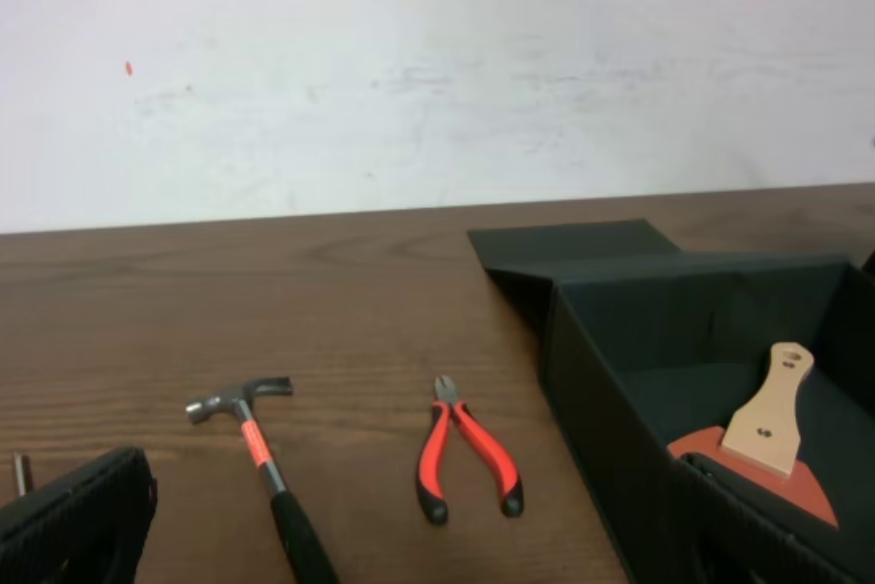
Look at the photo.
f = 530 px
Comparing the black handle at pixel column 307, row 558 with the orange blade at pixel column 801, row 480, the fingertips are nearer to the black handle.
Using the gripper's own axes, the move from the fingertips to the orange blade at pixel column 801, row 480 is 200 millimeters to the right, 131 millimeters down and 127 millimeters forward.
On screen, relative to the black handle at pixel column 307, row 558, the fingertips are higher.
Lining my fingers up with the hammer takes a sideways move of 116 millimeters to the left.
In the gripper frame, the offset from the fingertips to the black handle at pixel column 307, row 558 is 49 millimeters to the left, 151 millimeters down and 97 millimeters forward.
